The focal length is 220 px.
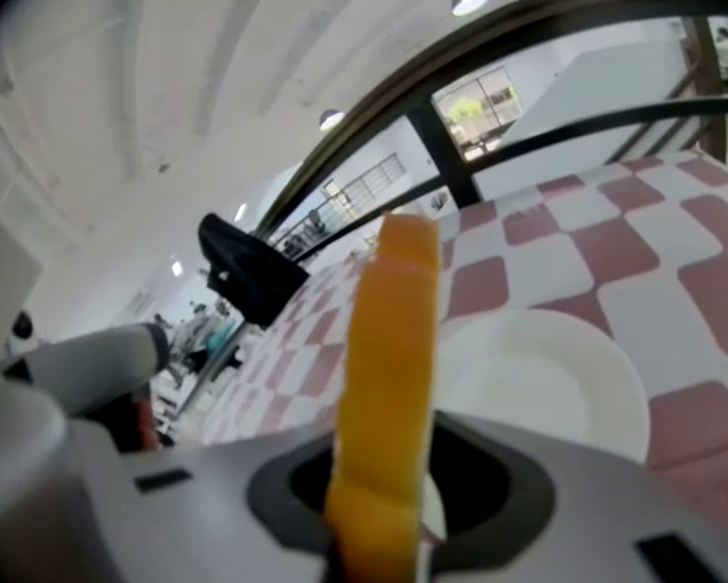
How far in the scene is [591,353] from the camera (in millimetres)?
84

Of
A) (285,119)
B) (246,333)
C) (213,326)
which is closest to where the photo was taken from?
(246,333)

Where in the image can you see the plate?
[552, 376]

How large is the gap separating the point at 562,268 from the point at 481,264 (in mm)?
88

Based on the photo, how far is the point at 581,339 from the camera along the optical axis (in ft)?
0.307

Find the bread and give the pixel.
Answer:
(390,360)

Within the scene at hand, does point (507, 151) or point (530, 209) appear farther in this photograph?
point (507, 151)

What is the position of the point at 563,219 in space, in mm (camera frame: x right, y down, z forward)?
(214, -85, 175)

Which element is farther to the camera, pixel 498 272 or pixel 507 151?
pixel 507 151

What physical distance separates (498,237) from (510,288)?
0.094m

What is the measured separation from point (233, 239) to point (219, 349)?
0.735 meters

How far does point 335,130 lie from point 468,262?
1.454 feet

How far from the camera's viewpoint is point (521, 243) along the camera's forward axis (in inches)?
7.78

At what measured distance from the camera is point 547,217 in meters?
0.195

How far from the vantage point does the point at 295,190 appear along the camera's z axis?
648 mm

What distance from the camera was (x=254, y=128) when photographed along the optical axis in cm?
373.1

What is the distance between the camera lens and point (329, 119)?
3.623 m

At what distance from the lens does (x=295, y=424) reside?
0.234 metres

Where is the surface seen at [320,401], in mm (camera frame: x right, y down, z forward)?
(-53, 126, 235)
